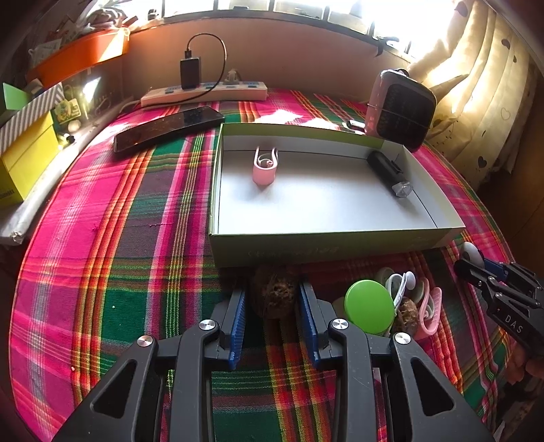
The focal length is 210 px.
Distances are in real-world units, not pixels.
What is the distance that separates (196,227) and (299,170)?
0.391 feet

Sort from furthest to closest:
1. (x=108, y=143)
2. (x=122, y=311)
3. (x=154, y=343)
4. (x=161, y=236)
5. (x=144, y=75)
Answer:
(x=144, y=75)
(x=108, y=143)
(x=161, y=236)
(x=122, y=311)
(x=154, y=343)

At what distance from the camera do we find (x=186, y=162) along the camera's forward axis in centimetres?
20.3

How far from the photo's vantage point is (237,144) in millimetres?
212

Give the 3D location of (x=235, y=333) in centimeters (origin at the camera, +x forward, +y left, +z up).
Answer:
(7.5, 1.5, -4.1)

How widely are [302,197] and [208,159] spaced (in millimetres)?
108

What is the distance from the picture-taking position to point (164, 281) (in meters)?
0.125

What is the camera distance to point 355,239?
0.125 m

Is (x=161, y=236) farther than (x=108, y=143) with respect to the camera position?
No

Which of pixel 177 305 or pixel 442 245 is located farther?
pixel 442 245

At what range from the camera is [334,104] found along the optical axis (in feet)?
1.353

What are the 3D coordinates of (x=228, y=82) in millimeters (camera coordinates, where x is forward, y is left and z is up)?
(339, 88, 299)

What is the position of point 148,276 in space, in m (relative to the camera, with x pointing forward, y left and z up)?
(0.125, 0.086, -0.031)

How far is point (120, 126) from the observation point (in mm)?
261

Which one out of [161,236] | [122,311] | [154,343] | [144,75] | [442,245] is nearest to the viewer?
[154,343]

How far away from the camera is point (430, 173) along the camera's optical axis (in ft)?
0.921

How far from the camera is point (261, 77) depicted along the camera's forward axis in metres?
0.433

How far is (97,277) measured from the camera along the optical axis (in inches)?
4.53

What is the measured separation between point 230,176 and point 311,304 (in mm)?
142

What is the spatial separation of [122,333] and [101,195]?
14.8 cm

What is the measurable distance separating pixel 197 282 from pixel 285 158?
0.522 ft

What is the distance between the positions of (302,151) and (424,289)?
0.626 ft

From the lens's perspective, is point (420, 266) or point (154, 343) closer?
point (154, 343)
